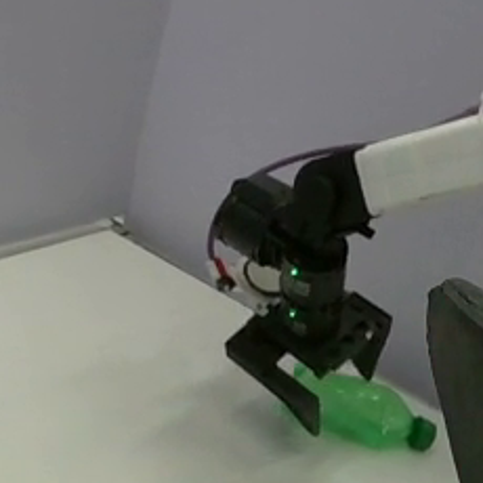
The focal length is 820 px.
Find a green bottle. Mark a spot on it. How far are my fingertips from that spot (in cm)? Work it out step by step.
Where the fingertips would meet: pixel (200, 292), depth ~ 14.9 cm
Green bottle: pixel (364, 412), depth ~ 82.0 cm
Ahead = object depth - fingertip depth = 82.0 - 14.9 = 67.1 cm
Right of the fingertips ~ 13.7 cm
Down from the fingertips ~ 19.3 cm
Distance = sqrt(ahead**2 + right**2 + down**2) = sqrt(67.1**2 + 13.7**2 + 19.3**2) = 71.2 cm
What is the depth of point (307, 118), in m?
1.020
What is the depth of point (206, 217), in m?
1.145
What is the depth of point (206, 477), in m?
0.729
